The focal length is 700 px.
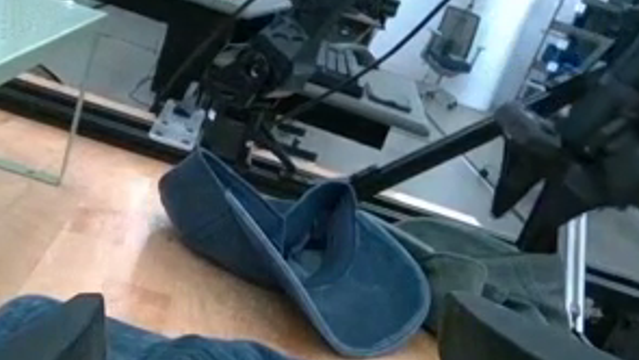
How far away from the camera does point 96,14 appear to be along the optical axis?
527 mm

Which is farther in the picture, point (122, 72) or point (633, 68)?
point (122, 72)

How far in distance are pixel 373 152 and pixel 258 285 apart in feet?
2.103

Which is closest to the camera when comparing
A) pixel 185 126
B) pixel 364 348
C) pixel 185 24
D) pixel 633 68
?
pixel 364 348

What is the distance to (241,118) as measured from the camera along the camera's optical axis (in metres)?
0.760

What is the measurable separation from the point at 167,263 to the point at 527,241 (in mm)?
454

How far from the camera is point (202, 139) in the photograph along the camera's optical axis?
0.768 meters

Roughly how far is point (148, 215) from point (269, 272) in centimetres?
13.8

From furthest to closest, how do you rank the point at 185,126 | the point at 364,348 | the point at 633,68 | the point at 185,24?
1. the point at 185,24
2. the point at 185,126
3. the point at 633,68
4. the point at 364,348

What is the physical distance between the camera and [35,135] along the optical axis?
2.216ft

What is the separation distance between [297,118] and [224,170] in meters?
0.598

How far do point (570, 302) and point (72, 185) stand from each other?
1.636 ft

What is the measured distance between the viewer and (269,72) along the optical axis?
0.733 meters

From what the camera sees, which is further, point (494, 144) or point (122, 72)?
point (122, 72)

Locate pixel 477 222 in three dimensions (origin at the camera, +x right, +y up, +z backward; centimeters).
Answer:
(18.7, -5.2, -89.3)

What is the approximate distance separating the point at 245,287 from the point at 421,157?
0.317 metres

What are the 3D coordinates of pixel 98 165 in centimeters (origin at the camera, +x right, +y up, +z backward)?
(-21.4, 1.4, -65.6)

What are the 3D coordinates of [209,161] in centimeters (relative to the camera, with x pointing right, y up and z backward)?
(-8.8, 1.4, -54.6)

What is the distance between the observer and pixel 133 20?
1151 millimetres

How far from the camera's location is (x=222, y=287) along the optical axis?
52.0cm

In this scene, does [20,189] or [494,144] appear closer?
[20,189]

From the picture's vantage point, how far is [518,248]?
0.831 meters

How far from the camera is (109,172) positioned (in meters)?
0.656
